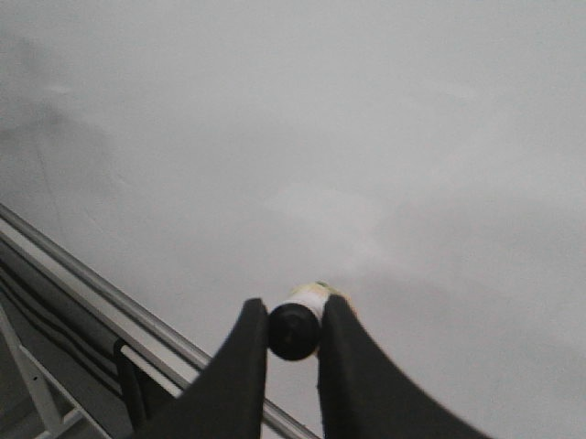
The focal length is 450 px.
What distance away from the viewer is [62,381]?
0.79m

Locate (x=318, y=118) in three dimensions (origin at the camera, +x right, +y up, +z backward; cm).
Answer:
(1.0, 4.5, -21.8)

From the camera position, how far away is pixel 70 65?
338 millimetres

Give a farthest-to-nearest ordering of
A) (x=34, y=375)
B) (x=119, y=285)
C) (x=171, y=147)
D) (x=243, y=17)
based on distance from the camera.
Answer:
(x=34, y=375) > (x=119, y=285) > (x=171, y=147) > (x=243, y=17)

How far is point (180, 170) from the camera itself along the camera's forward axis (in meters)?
0.30

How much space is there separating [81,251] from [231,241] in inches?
9.76

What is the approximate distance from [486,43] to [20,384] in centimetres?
131.9

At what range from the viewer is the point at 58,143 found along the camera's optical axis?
1.322ft

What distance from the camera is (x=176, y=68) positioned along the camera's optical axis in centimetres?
26.6

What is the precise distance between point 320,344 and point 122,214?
1.044 ft

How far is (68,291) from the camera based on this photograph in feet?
1.79

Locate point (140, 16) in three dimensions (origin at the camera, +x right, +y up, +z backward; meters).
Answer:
(-0.093, 0.115, -0.268)

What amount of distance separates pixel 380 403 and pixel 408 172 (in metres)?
0.14

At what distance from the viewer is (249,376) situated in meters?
0.08

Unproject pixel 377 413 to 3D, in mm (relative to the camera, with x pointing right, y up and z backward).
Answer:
(12, -30, -66)

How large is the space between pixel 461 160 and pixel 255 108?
0.11m

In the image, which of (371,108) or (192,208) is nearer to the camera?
(371,108)

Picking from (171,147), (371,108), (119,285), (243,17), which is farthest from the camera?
(119,285)

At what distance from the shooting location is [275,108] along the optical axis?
232 mm

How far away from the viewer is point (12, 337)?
92.1cm

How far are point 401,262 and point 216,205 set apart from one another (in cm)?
13.1

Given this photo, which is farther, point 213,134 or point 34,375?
point 34,375

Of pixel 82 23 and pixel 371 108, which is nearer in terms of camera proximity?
pixel 371 108
